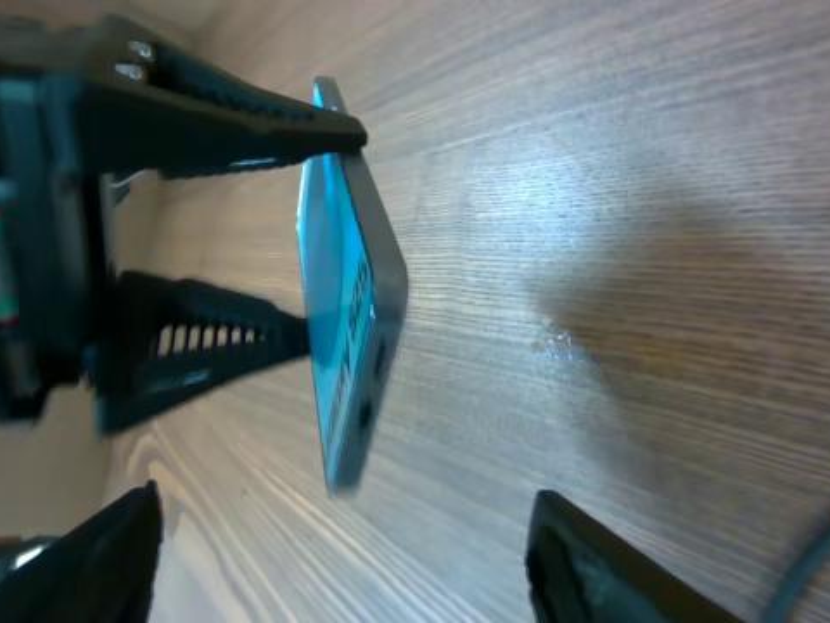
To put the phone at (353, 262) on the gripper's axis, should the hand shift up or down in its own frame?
up
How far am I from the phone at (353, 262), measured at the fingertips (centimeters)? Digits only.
5.5
